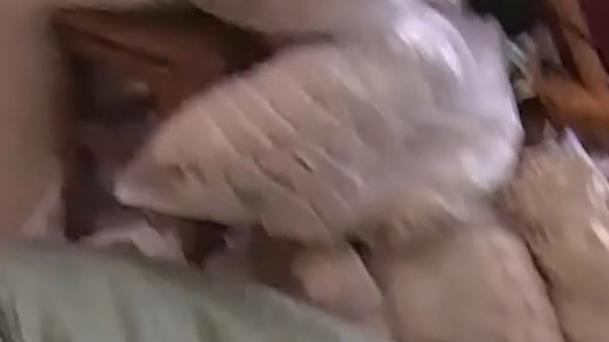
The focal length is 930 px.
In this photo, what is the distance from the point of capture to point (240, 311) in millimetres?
1045

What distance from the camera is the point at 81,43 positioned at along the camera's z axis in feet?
3.971

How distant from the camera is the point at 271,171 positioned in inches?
41.34

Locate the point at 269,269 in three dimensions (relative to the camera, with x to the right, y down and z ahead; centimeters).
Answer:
(-4.5, 12.9, 122.7)

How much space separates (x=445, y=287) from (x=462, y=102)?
0.237m

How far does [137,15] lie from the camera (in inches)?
46.11

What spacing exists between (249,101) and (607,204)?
0.527m

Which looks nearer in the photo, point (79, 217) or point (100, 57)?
point (100, 57)

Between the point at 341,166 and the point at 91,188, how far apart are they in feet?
1.370

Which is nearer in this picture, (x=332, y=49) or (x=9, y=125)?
(x=332, y=49)

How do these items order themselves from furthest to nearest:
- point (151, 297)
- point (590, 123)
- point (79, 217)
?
point (590, 123) → point (79, 217) → point (151, 297)

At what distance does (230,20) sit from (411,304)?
0.424 meters

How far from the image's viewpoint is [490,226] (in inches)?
47.10

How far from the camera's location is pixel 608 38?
5.206ft

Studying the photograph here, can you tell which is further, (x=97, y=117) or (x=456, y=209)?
(x=97, y=117)

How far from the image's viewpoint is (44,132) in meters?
1.312

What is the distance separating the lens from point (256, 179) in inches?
41.50

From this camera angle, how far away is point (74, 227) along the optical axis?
1.348m

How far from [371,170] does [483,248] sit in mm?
170

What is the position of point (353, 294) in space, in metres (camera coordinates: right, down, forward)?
(0.064, 0.162, 1.214)

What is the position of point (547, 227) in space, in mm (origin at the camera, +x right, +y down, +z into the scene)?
(321, 75, 1205)

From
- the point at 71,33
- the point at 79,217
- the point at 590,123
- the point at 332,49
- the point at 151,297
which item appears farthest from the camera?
the point at 590,123

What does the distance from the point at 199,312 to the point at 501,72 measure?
51.6cm
